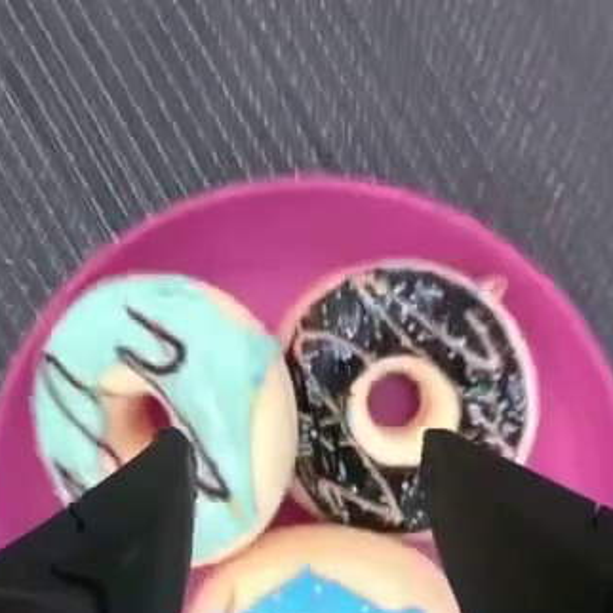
Estimate the camera's range to the pink plate at (554,362).
1: 7.9 centimeters 2: 5.1 centimeters 3: 12.0 centimeters 4: 18.4 centimeters

4: 18.4 centimeters

How far do the fingertips need to slide left or right to match up with the pink plate at (554,362)?
1: 7.9 centimeters to the left 2: 7.9 centimeters to the right

2: 7.9 centimeters to the right

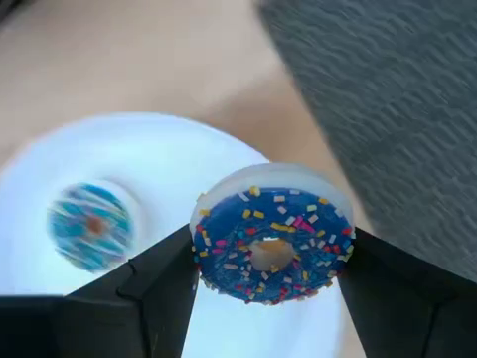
Estimate the camera's range to the tiny dark-blue donut at (273,247).
1: 9.0 centimeters 2: 4.4 centimeters 3: 38.0 centimeters 4: 18.5 centimeters

1: 9.0 centimeters

How far do the fingertips need to slide left or right to match up with the white plate at (158,158)?
1: 4.8 centimeters to the right 2: 4.8 centimeters to the left

2: 4.8 centimeters to the left

